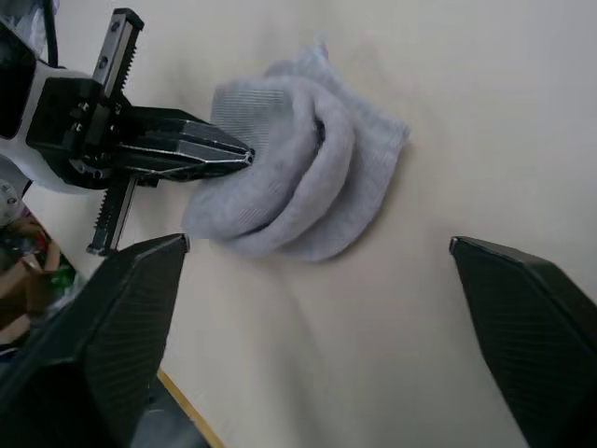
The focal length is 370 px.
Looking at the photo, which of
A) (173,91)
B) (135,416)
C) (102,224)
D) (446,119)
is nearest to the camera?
(135,416)

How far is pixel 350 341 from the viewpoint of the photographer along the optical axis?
0.134 metres

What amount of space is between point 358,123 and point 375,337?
0.078 m

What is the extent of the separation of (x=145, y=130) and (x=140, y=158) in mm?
15

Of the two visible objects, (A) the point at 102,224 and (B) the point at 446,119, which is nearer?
(B) the point at 446,119

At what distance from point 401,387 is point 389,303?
27mm

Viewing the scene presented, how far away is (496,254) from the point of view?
8.1 cm

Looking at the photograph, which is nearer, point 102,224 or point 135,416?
point 135,416

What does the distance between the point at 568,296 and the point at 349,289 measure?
0.080 meters

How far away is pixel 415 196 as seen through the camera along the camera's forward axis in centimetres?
12.7

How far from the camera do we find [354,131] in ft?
0.447

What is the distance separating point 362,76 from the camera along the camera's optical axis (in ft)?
0.509

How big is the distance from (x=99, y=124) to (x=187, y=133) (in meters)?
0.039

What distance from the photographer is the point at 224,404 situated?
169mm

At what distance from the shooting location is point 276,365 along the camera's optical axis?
15.4 centimetres

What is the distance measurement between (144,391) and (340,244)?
8.4cm

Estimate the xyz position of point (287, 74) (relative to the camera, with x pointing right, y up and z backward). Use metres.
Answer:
(-0.005, 0.066, -0.166)

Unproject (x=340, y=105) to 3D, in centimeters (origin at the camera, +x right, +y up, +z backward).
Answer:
(1.5, 4.2, -13.5)

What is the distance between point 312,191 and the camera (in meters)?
0.124

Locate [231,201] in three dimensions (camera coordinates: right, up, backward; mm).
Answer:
(-27, 8, -146)

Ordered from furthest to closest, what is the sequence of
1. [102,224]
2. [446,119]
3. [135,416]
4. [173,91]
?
[173,91] > [102,224] > [446,119] > [135,416]

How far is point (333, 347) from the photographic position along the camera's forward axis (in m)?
0.138

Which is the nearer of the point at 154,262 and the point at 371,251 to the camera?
the point at 154,262
